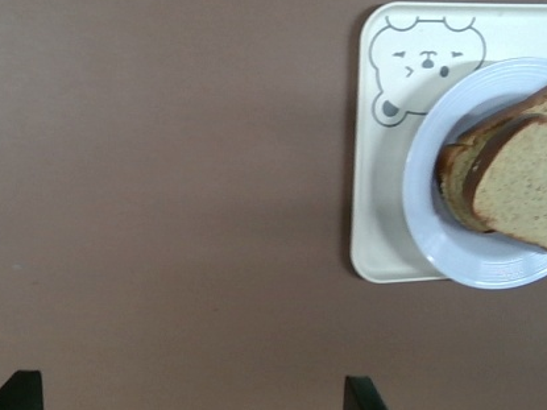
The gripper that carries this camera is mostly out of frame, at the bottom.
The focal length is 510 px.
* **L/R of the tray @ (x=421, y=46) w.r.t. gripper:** right
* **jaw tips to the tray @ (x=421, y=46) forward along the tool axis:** 13.0 in
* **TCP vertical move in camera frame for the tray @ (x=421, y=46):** up
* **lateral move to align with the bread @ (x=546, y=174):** right by 11.2 in
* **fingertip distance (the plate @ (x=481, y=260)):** 16.9 in
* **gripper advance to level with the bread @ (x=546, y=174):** 11.0 in
